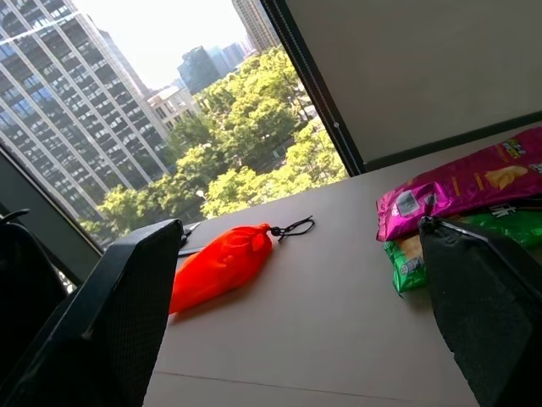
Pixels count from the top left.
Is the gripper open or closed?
The gripper is open, with a wide gap between its two black fingers.
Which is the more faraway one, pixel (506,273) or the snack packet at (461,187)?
The snack packet at (461,187) lies farther out.
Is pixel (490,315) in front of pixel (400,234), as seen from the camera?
yep
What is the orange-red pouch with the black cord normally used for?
It is used for holding and carrying small items, with the cord pulling it shut.
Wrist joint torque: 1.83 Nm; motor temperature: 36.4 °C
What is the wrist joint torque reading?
1.83 Nm
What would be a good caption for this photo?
A gripper reaches over a pale surface by a window, with a bright drawstring pouch and some shiny packets on it.
